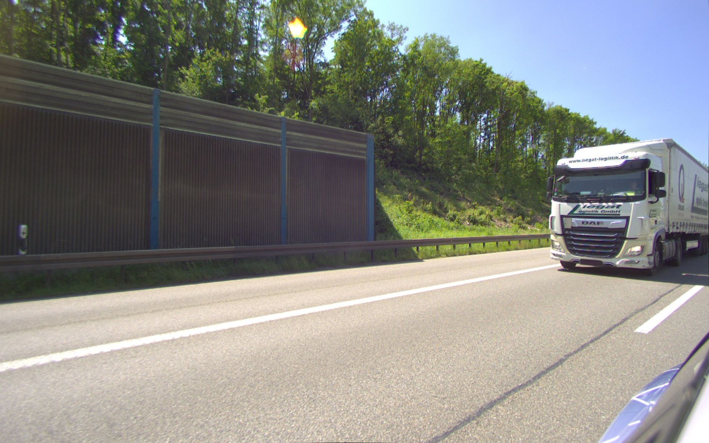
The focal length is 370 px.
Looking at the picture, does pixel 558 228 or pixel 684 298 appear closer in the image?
pixel 684 298

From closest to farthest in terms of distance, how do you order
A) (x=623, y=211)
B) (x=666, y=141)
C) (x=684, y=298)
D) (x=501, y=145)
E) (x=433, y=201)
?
(x=684, y=298) < (x=623, y=211) < (x=666, y=141) < (x=433, y=201) < (x=501, y=145)

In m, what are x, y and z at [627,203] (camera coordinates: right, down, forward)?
(7.56, -0.35, 9.99)

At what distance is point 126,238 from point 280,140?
5506mm

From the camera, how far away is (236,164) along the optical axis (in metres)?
11.4

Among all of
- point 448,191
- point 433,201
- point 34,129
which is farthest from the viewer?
point 448,191

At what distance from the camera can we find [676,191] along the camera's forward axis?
453 inches

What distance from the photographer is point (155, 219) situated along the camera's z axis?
9.98 metres

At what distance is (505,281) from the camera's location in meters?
9.05

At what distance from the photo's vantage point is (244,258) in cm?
1095

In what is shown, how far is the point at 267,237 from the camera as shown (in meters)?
12.0

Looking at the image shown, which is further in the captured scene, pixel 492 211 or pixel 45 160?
pixel 492 211

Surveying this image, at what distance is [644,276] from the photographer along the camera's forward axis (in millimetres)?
10188

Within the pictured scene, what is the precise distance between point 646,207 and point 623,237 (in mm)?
936

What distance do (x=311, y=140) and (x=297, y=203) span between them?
230 cm

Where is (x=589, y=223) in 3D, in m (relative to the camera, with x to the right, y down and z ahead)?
(6.96, 0.17, 10.63)

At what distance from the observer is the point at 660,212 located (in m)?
10.3

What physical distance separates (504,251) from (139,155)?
621 inches

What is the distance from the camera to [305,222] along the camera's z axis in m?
13.0

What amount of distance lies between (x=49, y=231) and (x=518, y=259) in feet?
47.8

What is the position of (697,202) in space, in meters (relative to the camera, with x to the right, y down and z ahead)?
(13.55, -0.56, 14.27)

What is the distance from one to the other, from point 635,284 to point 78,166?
44.8 ft
